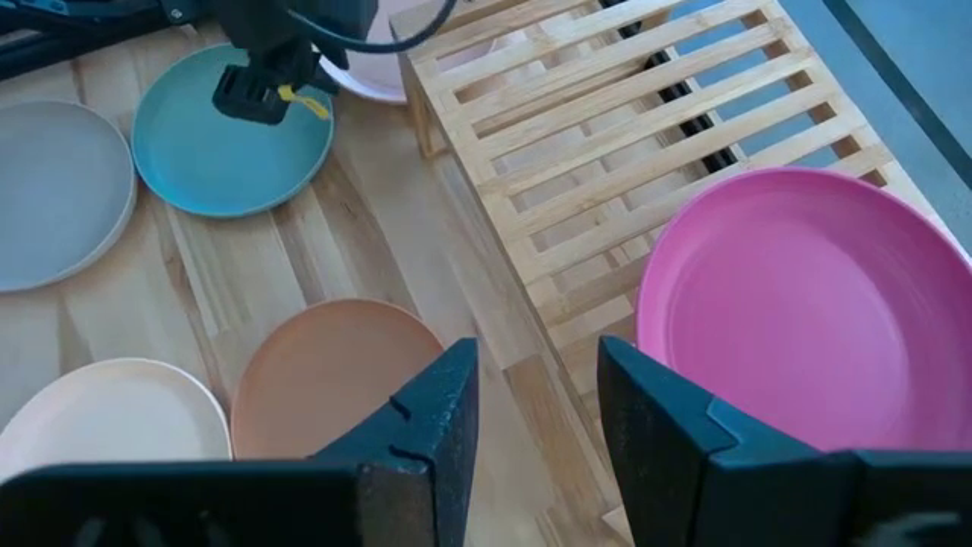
Query: gripper left of the magenta plate seen at (805, 298)?
Result: Yes.
Query: Keeping the brown plate seen at (345, 351) where it is, which way must the magenta plate seen at (805, 298) be moved to reach it, right or left?
Result: Left.
Query: If the gripper moves 0.4 metres forward, will its fingertips overshoot the magenta plate seen at (805, 298)?
Result: Yes.
Query: Does the magenta plate seen at (805, 298) have to move farther from or closer to the camera to get to the brown plate seen at (345, 351)?
Result: Farther.
